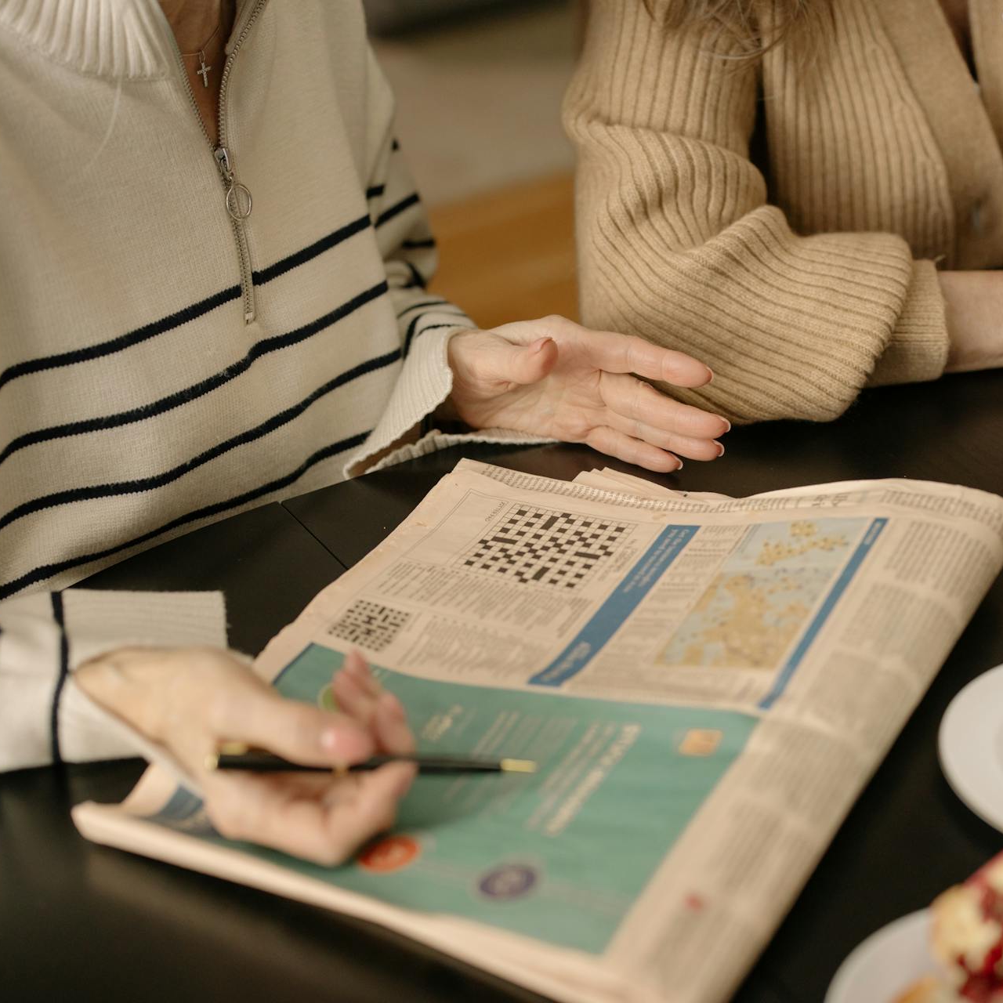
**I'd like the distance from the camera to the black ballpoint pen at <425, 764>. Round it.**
Roughly 31 inches from the viewpoint.

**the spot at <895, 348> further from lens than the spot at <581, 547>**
Yes.

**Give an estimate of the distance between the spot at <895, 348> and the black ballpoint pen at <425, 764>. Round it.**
roughly 18 inches

